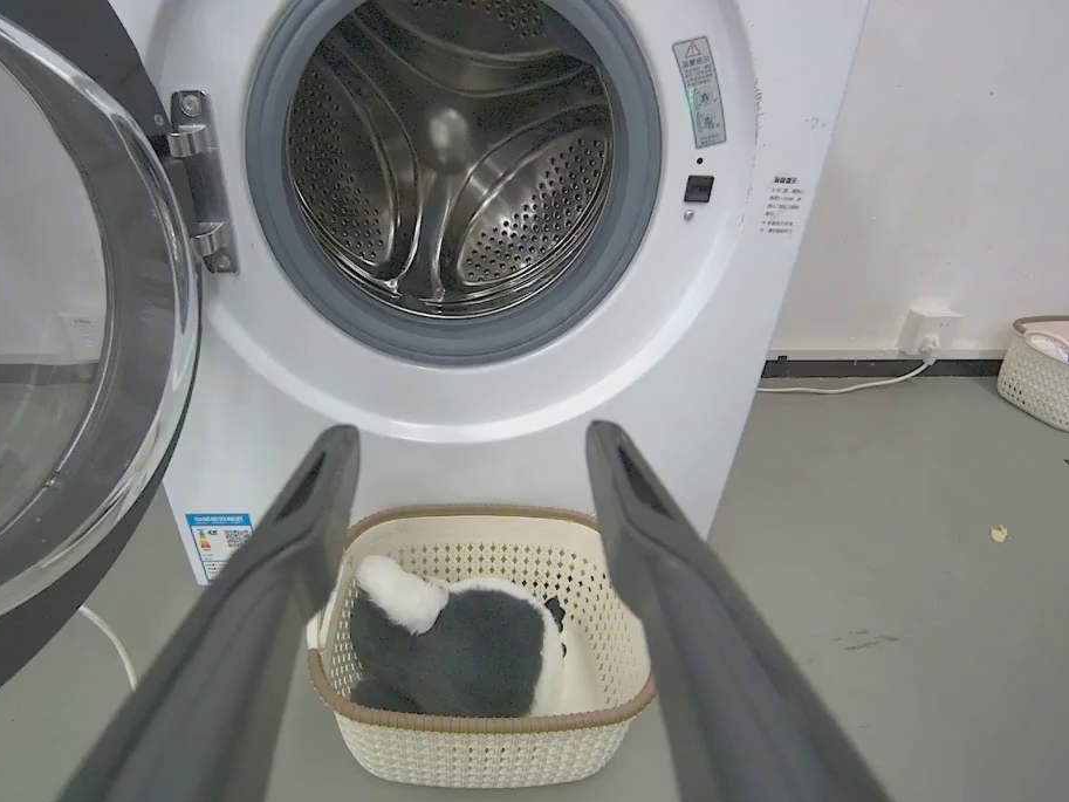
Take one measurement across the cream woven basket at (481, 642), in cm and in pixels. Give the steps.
Physical span ≈ 25.6 cm
Edge pixels: (481, 507), (481, 787)
Apparent span = 787 − 507 = 280 px
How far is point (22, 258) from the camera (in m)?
0.294
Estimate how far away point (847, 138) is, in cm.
95.8
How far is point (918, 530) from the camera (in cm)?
82.7
